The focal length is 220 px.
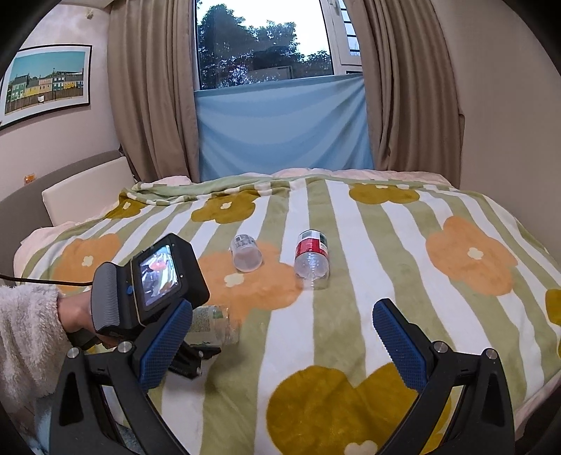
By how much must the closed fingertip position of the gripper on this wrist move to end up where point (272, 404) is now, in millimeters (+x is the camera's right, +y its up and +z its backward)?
(-11, -155, -68)

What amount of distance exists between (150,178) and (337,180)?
113.1 cm

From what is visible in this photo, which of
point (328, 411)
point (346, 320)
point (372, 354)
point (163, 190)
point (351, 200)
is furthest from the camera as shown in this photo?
point (163, 190)

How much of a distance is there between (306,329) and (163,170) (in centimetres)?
121.5

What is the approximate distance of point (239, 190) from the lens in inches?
31.60

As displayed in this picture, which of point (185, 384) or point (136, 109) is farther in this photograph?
point (136, 109)

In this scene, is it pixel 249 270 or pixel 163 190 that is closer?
pixel 249 270

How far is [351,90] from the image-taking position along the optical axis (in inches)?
38.00

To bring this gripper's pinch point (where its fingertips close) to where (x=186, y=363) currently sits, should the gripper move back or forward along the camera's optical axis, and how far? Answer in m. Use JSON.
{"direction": "forward", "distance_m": 0.060}

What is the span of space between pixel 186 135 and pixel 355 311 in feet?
4.04

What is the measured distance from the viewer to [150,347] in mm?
68

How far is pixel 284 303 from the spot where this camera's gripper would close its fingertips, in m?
0.22

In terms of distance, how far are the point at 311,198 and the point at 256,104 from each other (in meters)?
0.74

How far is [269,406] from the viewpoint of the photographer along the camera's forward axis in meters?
0.19

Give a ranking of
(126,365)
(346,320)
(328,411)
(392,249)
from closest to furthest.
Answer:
1. (126,365)
2. (328,411)
3. (346,320)
4. (392,249)

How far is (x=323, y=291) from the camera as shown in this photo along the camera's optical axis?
1.146 ft

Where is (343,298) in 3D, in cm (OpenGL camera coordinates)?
(10.2, -9.5, -32.9)

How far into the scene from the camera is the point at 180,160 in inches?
42.94

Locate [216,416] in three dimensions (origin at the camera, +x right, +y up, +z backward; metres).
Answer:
(-0.078, -0.217, -0.188)

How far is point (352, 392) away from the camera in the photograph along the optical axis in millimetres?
192

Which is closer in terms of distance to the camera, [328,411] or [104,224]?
[328,411]

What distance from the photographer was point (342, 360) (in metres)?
0.23

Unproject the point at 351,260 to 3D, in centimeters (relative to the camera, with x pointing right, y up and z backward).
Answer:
(14.1, -4.2, -41.1)

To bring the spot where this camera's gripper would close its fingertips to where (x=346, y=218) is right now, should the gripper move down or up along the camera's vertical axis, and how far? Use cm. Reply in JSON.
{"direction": "up", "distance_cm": 9.1}

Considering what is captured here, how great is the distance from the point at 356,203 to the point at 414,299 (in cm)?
38.1

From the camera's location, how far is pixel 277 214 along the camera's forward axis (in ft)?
2.08

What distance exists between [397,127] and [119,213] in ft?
4.74
